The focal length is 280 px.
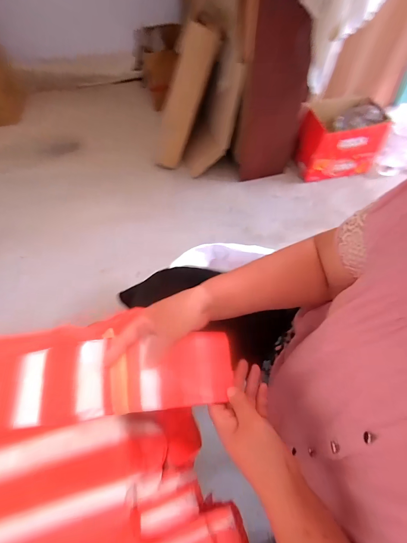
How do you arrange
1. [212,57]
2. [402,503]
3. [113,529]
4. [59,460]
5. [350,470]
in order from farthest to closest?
[212,57] > [59,460] > [113,529] > [350,470] > [402,503]

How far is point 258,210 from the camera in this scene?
4.327 feet

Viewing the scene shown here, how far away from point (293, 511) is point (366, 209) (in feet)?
1.114

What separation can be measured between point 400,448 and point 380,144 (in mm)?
1441

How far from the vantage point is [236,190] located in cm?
135.8

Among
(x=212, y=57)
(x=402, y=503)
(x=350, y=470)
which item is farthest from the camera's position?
(x=212, y=57)

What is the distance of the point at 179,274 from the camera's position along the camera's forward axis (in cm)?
63.8

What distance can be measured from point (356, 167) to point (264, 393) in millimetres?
1355

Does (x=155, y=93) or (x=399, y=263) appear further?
(x=155, y=93)

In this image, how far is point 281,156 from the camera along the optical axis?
1.431 metres

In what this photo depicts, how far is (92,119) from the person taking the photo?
1.875 metres

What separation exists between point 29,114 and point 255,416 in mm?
2074

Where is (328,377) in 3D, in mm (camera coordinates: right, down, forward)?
(141, 120, 313)

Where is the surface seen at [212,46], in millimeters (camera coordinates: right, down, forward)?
(37, -890, 1098)

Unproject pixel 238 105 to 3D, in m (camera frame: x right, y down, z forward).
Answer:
(0.146, -0.688, 1.154)

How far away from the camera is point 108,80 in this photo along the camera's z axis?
191.2 cm

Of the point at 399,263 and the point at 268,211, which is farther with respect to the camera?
the point at 268,211

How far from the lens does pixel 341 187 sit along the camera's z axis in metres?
1.338

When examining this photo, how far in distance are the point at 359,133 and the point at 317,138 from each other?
0.258m

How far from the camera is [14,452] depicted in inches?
14.84

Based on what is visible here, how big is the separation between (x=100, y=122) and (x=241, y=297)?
197.2cm

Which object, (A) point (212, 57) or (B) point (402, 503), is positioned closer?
(B) point (402, 503)

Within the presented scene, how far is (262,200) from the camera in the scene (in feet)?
4.370
